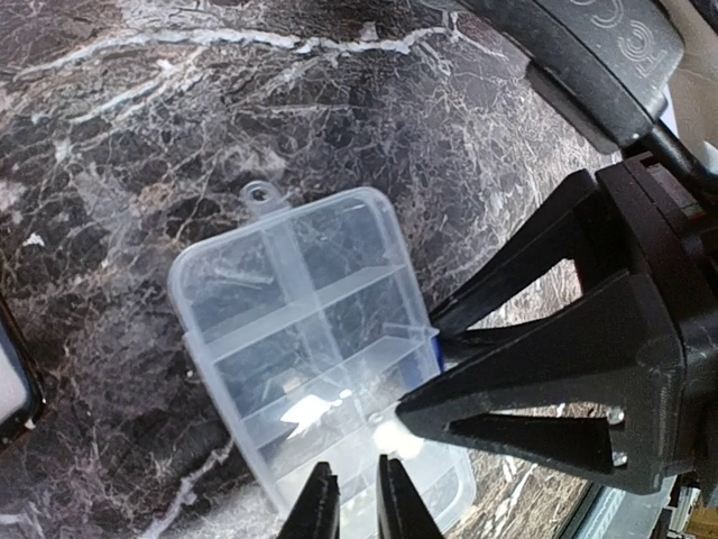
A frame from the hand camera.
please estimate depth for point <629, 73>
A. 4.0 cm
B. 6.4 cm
A.
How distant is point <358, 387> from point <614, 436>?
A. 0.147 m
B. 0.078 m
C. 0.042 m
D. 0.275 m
B.
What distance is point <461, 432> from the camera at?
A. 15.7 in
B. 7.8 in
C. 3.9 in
C.
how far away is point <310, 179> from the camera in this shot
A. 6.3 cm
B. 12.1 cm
B.
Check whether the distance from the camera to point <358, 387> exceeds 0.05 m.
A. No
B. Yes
B.
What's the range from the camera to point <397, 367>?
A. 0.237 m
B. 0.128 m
B.
